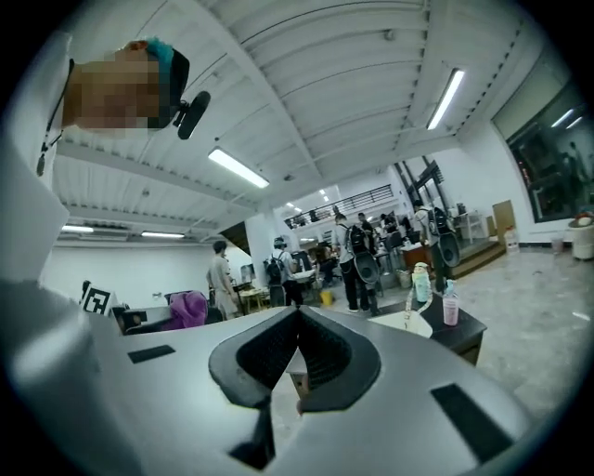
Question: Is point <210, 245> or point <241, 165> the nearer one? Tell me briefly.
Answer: Point <241, 165>, by the look of it.

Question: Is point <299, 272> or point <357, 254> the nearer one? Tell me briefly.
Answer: Point <357, 254>, by the look of it.

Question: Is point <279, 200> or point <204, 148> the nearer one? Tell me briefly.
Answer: Point <204, 148>, by the look of it.

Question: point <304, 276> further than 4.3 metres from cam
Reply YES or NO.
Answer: NO

